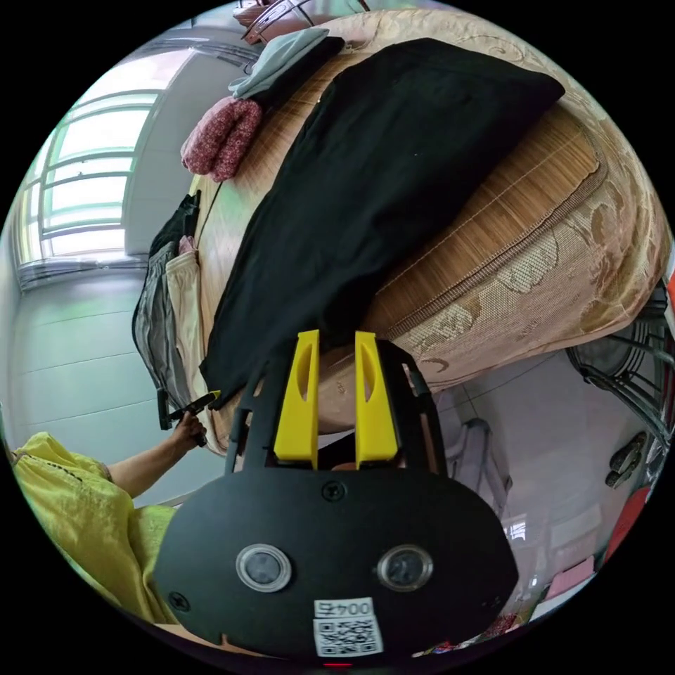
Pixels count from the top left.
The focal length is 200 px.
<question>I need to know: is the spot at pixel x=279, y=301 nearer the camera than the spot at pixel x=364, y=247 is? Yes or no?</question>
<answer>No</answer>
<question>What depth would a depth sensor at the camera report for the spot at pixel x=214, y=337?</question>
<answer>Approx. 41.0cm</answer>
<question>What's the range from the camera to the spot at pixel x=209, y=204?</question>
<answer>Approx. 47.5cm</answer>
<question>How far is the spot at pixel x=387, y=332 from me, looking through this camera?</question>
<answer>Approx. 15.7cm</answer>
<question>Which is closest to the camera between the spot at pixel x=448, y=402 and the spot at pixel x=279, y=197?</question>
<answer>The spot at pixel x=279, y=197</answer>
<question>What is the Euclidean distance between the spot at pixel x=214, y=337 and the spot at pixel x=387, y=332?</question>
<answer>Approx. 41.5cm</answer>
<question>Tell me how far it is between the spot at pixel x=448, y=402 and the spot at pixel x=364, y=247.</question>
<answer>Approx. 63.1cm</answer>
